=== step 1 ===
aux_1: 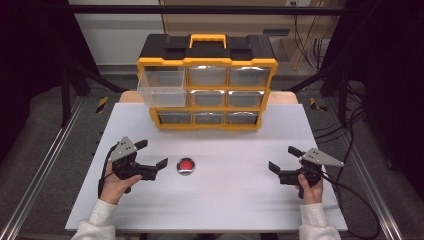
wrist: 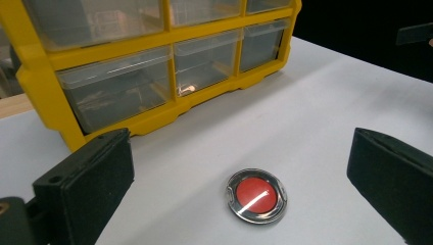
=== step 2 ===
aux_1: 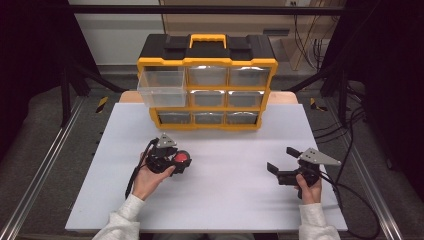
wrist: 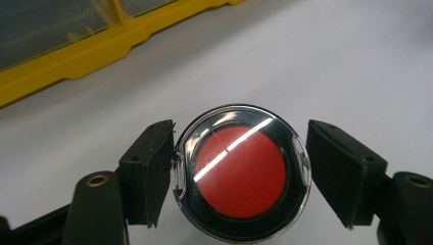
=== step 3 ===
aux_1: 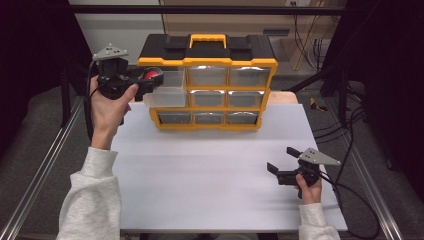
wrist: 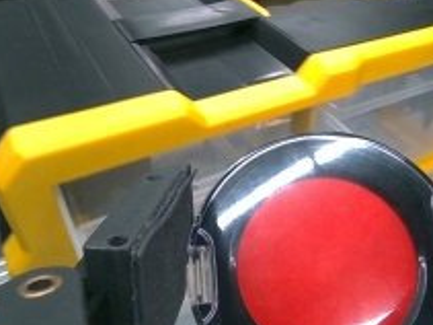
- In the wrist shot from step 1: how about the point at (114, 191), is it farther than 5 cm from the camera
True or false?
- true
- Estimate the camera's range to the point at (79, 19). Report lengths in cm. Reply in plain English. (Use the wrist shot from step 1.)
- The distance from the camera to the point at (79, 19) is 18.9 cm.
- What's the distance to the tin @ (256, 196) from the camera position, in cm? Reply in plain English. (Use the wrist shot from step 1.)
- The tin @ (256, 196) appears at a camera distance of 22.4 cm.
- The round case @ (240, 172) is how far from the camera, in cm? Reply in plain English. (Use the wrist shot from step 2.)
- The estimated depth of the round case @ (240, 172) from the camera is 8.3 cm.
